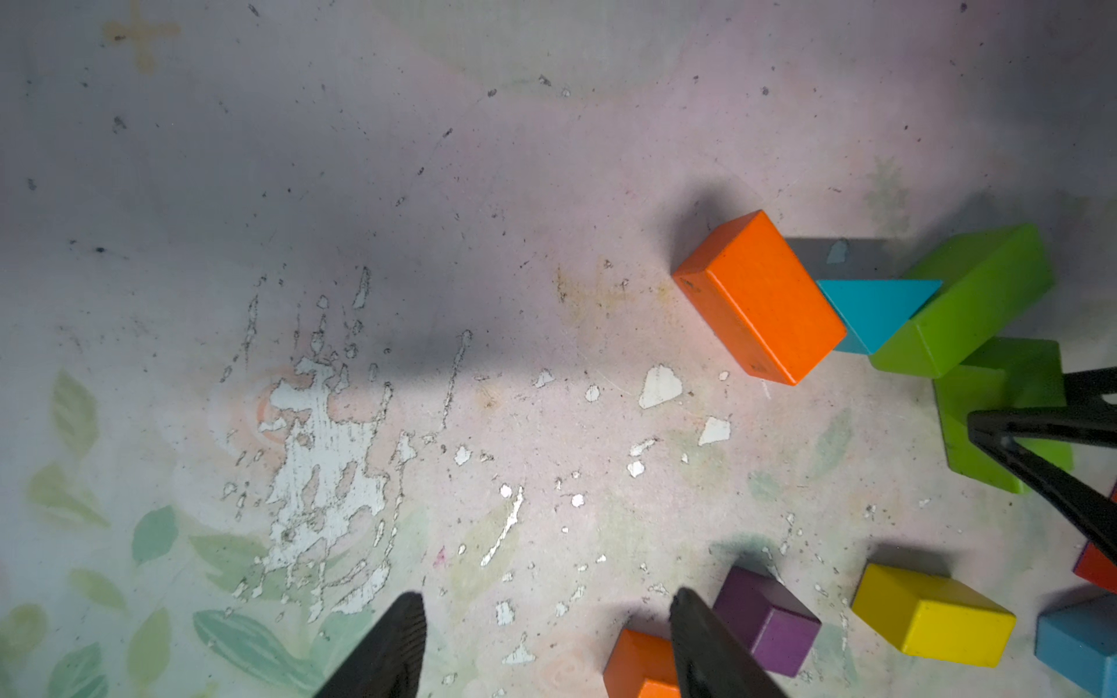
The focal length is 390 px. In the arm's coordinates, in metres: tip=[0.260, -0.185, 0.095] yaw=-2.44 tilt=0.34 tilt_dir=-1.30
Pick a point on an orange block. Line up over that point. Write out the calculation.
Orange block: pixel (758, 299)
Spot straight below the gripper: (523, 454)
Offset right in the image: about 0.085 m
Offset up in the image: about 0.064 m
Image right, in the arm's axes = (cos(yaw), sin(yaw)) = (cos(-2.44), sin(-2.44)) = (-0.764, -0.645)
Image up, in the arm's axes = (-sin(yaw), cos(yaw)) = (0.645, -0.764)
Move = offset right * image right + offset up * image up = 0.085 * (-0.764, -0.645) + 0.064 * (0.645, -0.764) = (-0.024, -0.104) m
Target = tip + move = (0.260, -0.185) + (-0.024, -0.104) = (0.236, -0.289) m
Length of the move = sqrt((-0.024)^2 + (-0.104)^2) = 0.107 m
Lined up already (within 0.02 m)? 0.107 >= 0.02, so no
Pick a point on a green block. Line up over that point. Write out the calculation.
Green block: pixel (991, 267)
Spot straight below the gripper: (523, 454)
Offset right in the image: about 0.184 m
Offset up in the image: about 0.075 m
Image right, in the arm's axes = (cos(yaw), sin(yaw)) = (cos(-2.44), sin(-2.44)) = (-0.764, -0.645)
Image up, in the arm's axes = (-sin(yaw), cos(yaw)) = (0.645, -0.764)
Move = offset right * image right + offset up * image up = 0.184 * (-0.764, -0.645) + 0.075 * (0.645, -0.764) = (-0.092, -0.176) m
Target = tip + move = (0.260, -0.185) + (-0.092, -0.176) = (0.168, -0.361) m
Length of the move = sqrt((-0.092)^2 + (-0.176)^2) = 0.199 m
Lined up already (within 0.02 m)? 0.199 >= 0.02, so no
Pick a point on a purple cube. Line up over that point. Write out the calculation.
Purple cube: pixel (758, 609)
Spot straight below the gripper: (523, 454)
Offset right in the image: about 0.103 m
Offset up in the image: about -0.065 m
Image right, in the arm's axes = (cos(yaw), sin(yaw)) = (cos(-2.44), sin(-2.44)) = (-0.764, -0.645)
Image up, in the arm's axes = (-sin(yaw), cos(yaw)) = (0.645, -0.764)
Move = offset right * image right + offset up * image up = 0.103 * (-0.764, -0.645) + (-0.065) * (0.645, -0.764) = (-0.121, -0.017) m
Target = tip + move = (0.260, -0.185) + (-0.121, -0.017) = (0.139, -0.202) m
Length of the move = sqrt((-0.121)^2 + (-0.017)^2) = 0.122 m
Lined up already (within 0.02 m)? 0.122 >= 0.02, so no
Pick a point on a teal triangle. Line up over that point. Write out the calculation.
Teal triangle: pixel (874, 306)
Spot straight below the gripper: (523, 454)
Offset right in the image: about 0.135 m
Offset up in the image: about 0.061 m
Image right, in the arm's axes = (cos(yaw), sin(yaw)) = (cos(-2.44), sin(-2.44)) = (-0.764, -0.645)
Image up, in the arm's axes = (-sin(yaw), cos(yaw)) = (0.645, -0.764)
Move = offset right * image right + offset up * image up = 0.135 * (-0.764, -0.645) + 0.061 * (0.645, -0.764) = (-0.064, -0.134) m
Target = tip + move = (0.260, -0.185) + (-0.064, -0.134) = (0.196, -0.319) m
Length of the move = sqrt((-0.064)^2 + (-0.134)^2) = 0.148 m
Lined up already (within 0.02 m)? 0.148 >= 0.02, so no
